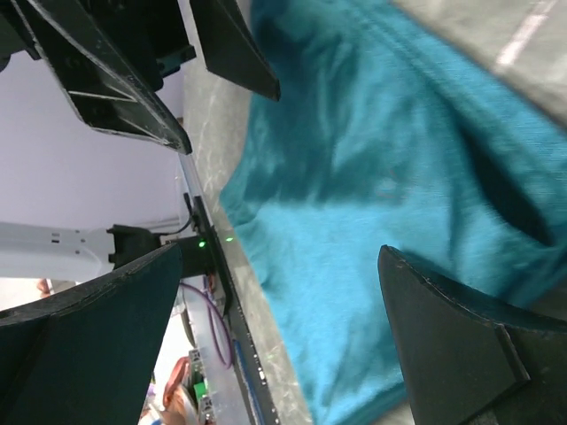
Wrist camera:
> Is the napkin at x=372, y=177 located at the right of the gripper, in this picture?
yes
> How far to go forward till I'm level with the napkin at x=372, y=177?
3.6 cm
